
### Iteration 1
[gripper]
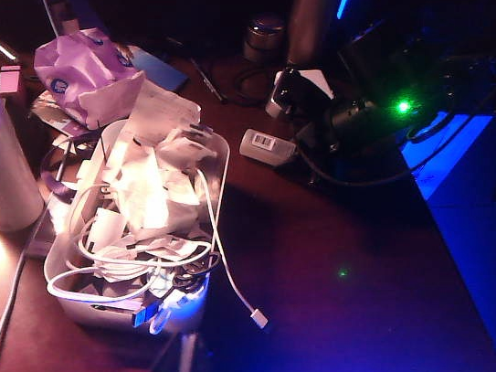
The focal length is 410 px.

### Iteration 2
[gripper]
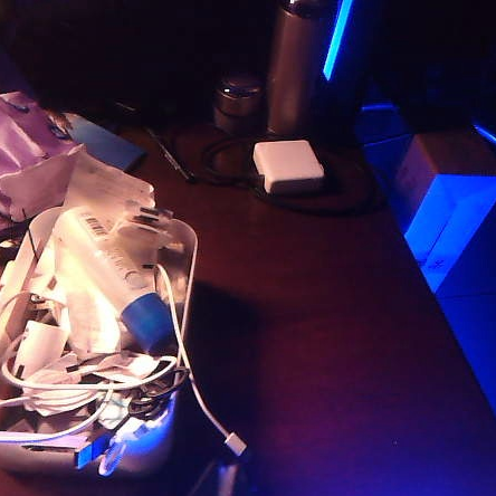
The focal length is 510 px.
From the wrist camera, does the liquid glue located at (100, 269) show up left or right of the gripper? left
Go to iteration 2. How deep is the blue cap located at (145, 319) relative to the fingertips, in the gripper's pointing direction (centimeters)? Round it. 29 cm
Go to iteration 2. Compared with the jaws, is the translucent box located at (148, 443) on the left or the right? left
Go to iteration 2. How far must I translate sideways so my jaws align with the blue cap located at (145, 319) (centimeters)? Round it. 10 cm to the left
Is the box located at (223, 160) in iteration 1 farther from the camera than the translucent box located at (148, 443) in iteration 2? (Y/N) Y
